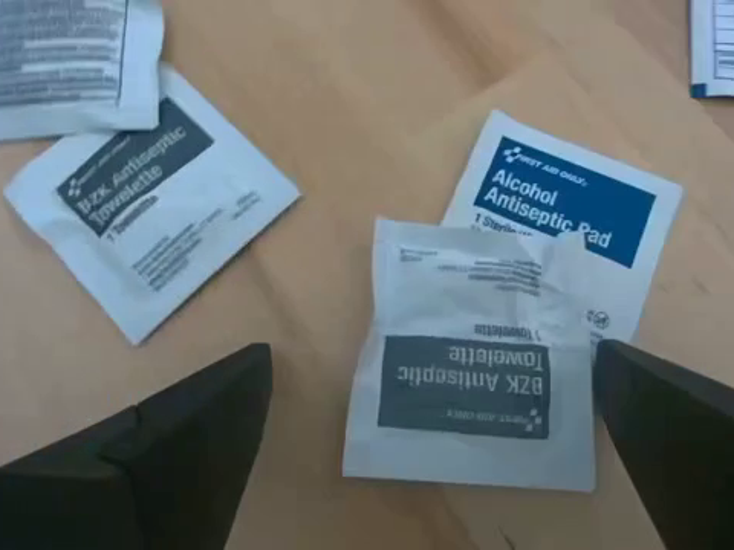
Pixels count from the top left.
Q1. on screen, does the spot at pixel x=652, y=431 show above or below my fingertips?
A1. below

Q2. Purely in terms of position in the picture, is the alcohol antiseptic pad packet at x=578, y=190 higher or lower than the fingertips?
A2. higher

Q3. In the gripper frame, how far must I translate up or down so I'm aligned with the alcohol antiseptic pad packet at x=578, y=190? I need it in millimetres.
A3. up: 33 millimeters

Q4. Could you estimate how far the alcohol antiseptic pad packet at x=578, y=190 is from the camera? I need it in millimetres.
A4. about 120 millimeters

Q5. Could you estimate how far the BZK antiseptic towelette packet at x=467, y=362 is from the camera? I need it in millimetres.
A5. about 110 millimeters

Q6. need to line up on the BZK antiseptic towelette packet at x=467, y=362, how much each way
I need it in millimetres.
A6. right: 6 millimeters, down: 1 millimeter

